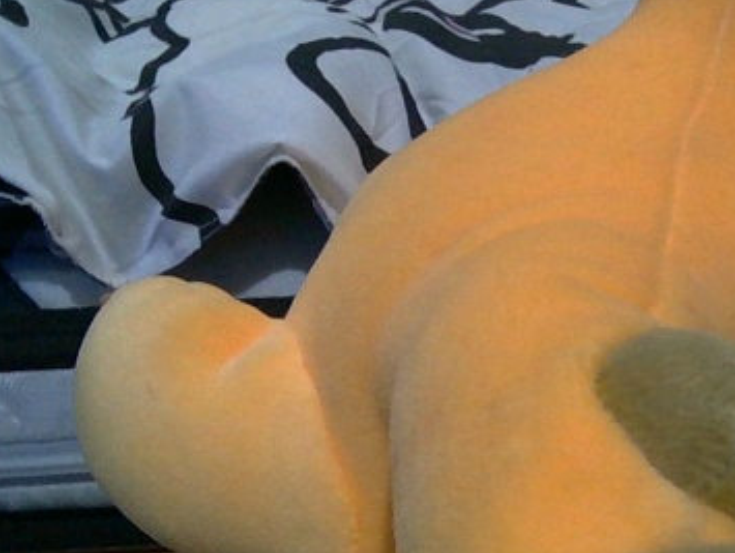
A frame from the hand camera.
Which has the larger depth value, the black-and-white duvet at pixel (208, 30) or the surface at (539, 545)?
That would be the black-and-white duvet at pixel (208, 30).
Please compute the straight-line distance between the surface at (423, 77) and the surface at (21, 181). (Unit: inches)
I'd say 5.3 inches.
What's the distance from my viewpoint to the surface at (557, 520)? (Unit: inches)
It's roughly 2.4 inches from the lens.
